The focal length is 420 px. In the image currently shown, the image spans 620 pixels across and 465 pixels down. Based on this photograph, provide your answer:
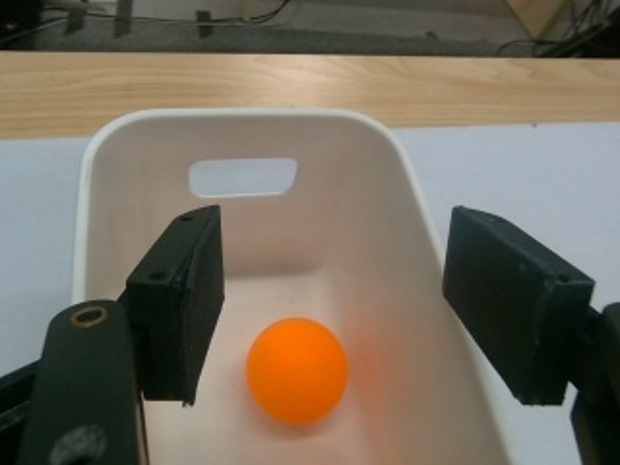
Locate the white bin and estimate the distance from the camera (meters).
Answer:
[101, 185], 0.123 meters

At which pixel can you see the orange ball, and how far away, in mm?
(299, 371), 165 mm

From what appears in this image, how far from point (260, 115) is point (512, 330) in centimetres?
9.7

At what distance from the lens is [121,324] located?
0.209 feet

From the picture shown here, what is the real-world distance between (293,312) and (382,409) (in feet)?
0.20

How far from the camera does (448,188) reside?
0.27m

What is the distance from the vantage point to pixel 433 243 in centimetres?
12.2

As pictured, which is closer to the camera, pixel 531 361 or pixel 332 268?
pixel 531 361

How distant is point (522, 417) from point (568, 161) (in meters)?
0.19

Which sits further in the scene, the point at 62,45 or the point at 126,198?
the point at 62,45

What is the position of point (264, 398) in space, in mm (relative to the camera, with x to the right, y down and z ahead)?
(-18, 66, 165)

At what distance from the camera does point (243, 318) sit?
0.645 ft

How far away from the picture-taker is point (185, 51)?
131.0 centimetres

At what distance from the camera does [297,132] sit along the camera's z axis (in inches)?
5.77

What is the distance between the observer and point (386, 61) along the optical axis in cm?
36.0

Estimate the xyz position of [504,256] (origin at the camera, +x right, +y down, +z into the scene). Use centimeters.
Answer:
(3.7, 0.5, 8.1)

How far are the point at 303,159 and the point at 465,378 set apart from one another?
0.09 m

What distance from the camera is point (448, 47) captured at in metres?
1.57

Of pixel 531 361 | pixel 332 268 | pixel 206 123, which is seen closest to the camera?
pixel 531 361
